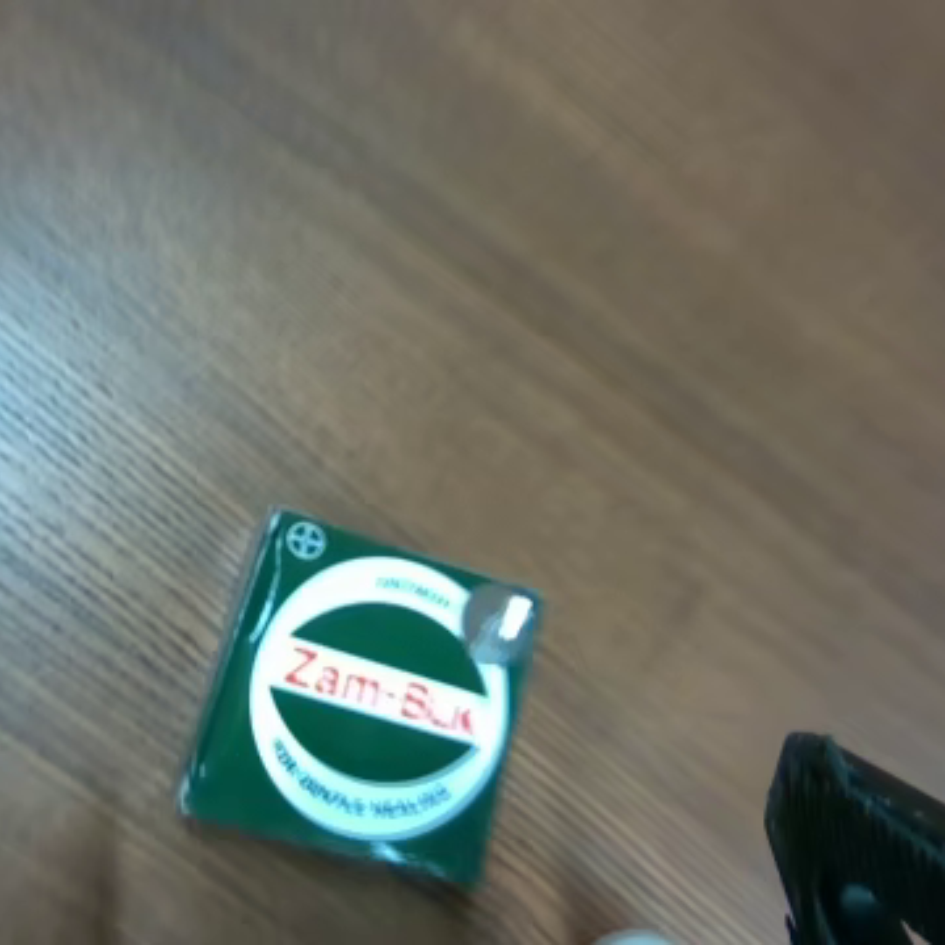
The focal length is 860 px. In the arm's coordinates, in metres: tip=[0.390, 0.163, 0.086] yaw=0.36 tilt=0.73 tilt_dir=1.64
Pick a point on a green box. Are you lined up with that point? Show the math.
Green box: pixel (379, 644)
Going straight down, the gripper lands at: (265, 735)
Offset right in the picture ≈ 0.022 m
Offset up in the picture ≈ 0.018 m
Picture right, in the arm's axes = (cos(yaw), sin(yaw)) = (cos(0.36), sin(0.36)) = (0.936, 0.352)
Picture up, in the arm's axes = (-sin(yaw), cos(yaw)) = (-0.352, 0.936)
Move = offset right × picture right + offset up × picture up = 0.022 × (0.936, 0.352) + 0.018 × (-0.352, 0.936) = (0.014, 0.025) m
Goal = tip + move = (0.390, 0.163) + (0.014, 0.025) = (0.404, 0.188) m
Length of the move = √(0.014² + 0.025²) = 0.029 m
Lined up (within 0.02 m)? 0.029 ≥ 0.02, so no
